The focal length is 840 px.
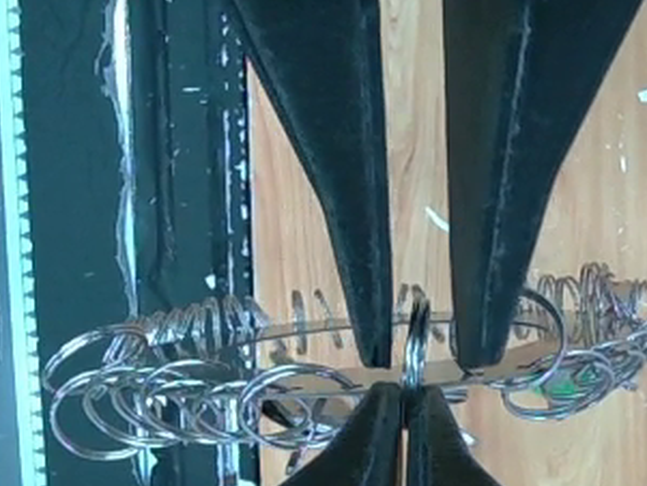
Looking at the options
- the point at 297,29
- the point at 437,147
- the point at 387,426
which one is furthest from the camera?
the point at 437,147

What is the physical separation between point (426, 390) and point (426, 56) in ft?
1.168

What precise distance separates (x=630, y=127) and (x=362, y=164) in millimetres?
401

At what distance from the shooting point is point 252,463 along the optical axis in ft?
1.587

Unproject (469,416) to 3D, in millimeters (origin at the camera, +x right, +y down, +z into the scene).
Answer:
(85, 101, 476)

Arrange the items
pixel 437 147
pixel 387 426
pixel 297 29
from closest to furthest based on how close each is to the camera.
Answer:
pixel 297 29 < pixel 387 426 < pixel 437 147

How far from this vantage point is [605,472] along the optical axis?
475 mm

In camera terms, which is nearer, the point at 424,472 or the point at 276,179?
the point at 424,472

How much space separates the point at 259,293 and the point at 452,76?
347 millimetres

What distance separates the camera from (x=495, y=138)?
109 millimetres

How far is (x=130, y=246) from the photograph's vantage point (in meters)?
0.479

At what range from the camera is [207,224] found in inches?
18.83

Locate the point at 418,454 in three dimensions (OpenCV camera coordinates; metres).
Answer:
(0.012, 0.028, 0.107)

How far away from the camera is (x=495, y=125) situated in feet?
0.356

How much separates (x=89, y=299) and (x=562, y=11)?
420 mm

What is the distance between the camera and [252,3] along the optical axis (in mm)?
93

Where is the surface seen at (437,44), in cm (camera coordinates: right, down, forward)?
(6.4, -11.0, 46.8)

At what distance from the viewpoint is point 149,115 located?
0.476 m

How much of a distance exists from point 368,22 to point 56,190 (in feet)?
1.345

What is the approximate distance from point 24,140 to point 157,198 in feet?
0.247

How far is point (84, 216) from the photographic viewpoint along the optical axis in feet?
1.571

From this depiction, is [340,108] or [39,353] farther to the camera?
[39,353]

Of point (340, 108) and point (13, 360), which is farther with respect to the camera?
point (13, 360)
